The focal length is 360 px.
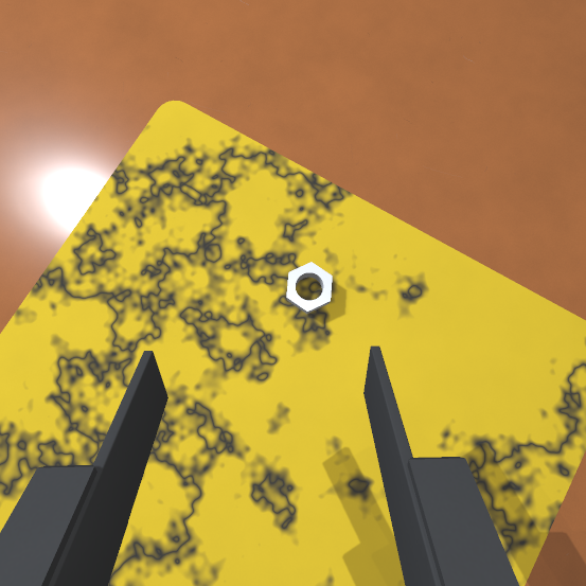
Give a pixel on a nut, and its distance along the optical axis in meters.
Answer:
[316,274], 0.214 meters

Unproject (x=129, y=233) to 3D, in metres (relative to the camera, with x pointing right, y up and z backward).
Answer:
(-0.104, 0.038, -0.232)

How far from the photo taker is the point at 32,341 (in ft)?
0.73

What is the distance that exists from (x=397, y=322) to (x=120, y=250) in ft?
0.59

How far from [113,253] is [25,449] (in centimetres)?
12.6

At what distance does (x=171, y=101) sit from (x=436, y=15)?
19.3cm

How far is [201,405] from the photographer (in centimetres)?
21.5

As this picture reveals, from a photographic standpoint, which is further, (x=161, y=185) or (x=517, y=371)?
(x=161, y=185)

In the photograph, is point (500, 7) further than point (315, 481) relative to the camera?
Yes

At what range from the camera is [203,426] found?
213mm

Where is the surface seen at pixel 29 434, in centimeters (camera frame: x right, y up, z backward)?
(-15.5, -8.4, -21.4)

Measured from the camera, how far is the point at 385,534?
203 millimetres

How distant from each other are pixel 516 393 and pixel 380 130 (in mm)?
184

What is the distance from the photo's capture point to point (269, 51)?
25.1cm

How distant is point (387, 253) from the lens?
8.96 inches

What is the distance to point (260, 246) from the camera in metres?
0.23

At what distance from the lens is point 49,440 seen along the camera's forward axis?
21.3 centimetres

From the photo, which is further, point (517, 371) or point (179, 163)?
point (179, 163)
